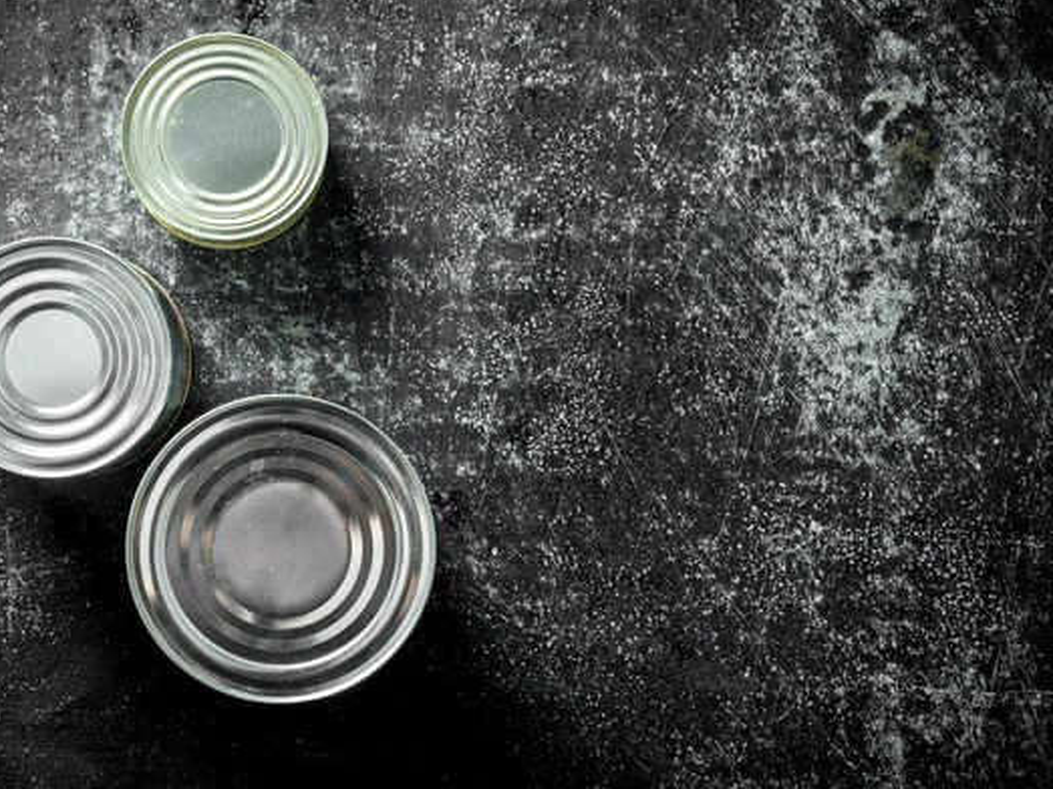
The range from the camera to the gold-toned tin can at 224,139 is 495 mm.
The distance separating the spot at pixel 1019,232 and the gold-toned tin can at 224,139 is roughly 284 mm.
Measured point to point, the spot at pixel 721,308 and the spot at pixel 754,5 are 109 mm apart.
The distance between the lens and the spot at pixel 721,308 is 517 mm.
The camera sees the spot at pixel 313,486 at a depth of 490 mm.
The range from the camera to the spot at pixel 1019,232 is 522 mm.
The depth of the spot at pixel 754,5 is 520 mm.
